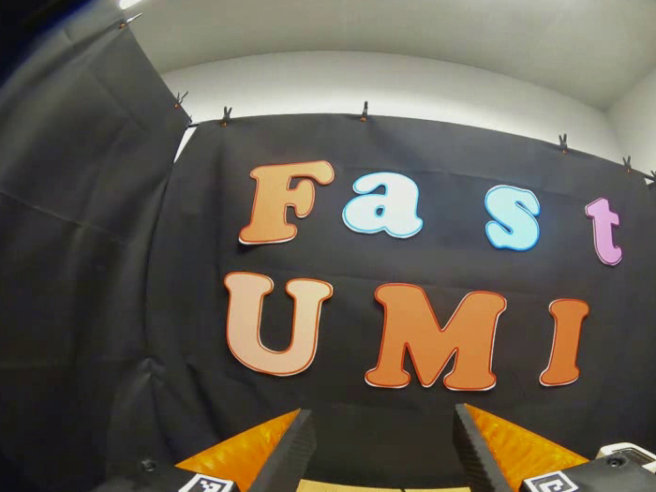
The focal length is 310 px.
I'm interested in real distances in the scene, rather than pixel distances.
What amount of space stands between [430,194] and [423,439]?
2.599ft

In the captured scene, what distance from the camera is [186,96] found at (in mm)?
1168

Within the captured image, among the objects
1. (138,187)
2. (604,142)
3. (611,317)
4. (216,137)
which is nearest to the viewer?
(611,317)

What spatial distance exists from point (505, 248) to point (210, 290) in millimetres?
858

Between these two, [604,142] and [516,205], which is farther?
[604,142]

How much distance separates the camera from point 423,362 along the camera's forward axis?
658 mm

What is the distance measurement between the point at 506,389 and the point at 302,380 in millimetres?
544

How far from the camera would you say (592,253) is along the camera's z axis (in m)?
0.660

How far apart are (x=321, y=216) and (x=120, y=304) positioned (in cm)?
66.0

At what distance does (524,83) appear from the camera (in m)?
1.928

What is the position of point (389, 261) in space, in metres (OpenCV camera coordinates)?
(0.160, 0.046, 0.770)

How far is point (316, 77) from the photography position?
2.250m

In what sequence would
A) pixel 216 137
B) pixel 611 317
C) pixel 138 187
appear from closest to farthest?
pixel 611 317
pixel 138 187
pixel 216 137

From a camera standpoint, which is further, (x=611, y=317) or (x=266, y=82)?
(x=266, y=82)

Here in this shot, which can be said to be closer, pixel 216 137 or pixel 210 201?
pixel 210 201

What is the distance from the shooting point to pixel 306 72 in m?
2.302

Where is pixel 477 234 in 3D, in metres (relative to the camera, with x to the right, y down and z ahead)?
(0.411, -0.043, 0.757)

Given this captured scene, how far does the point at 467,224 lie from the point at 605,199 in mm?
609

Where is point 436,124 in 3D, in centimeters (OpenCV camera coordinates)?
(37.5, -52.2, 97.2)

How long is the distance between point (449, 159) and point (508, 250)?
389 mm

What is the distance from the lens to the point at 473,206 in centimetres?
79.5

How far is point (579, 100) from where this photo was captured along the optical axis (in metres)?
1.770

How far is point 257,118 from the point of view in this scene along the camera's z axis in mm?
1169
